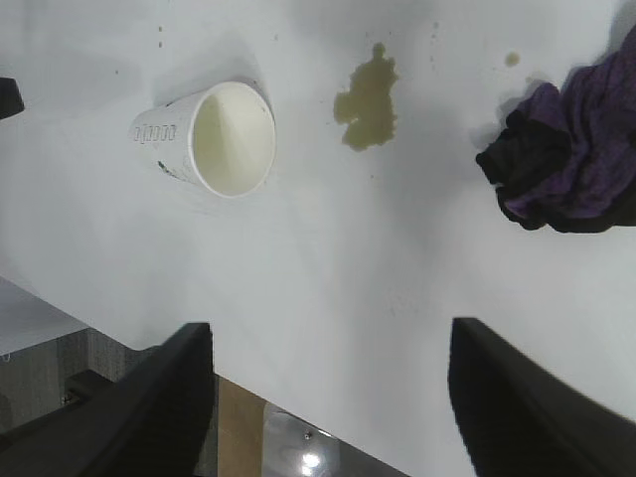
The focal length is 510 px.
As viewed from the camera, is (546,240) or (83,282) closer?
(546,240)

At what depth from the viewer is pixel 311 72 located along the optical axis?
15.43 inches

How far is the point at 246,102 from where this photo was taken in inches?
17.02

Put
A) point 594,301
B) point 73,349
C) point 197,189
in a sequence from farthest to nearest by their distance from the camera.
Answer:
1. point 73,349
2. point 197,189
3. point 594,301

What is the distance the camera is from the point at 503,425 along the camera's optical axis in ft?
0.30

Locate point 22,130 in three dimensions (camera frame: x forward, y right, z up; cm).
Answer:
(63.2, -36.7, 11.8)

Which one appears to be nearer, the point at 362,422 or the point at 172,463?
the point at 172,463

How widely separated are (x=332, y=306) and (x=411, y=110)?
0.531 feet

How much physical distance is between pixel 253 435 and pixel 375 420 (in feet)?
0.47

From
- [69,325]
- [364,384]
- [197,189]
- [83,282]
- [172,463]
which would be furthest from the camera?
[69,325]

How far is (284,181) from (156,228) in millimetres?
168

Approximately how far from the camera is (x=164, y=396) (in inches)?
3.52

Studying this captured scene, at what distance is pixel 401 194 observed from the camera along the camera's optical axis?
36.1cm

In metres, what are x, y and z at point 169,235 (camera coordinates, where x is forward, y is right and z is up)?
(0.502, -0.149, -0.008)

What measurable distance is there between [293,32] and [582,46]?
206 mm

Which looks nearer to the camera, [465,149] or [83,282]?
[465,149]

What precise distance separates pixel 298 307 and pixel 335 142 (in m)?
0.14

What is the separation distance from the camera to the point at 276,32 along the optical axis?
1.333ft

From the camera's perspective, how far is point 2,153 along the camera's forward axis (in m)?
0.66

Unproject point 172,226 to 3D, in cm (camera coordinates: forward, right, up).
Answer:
(49.8, -14.5, 0.1)

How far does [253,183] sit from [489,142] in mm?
199

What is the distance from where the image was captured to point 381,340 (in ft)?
1.25

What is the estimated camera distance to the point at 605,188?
0.863 feet
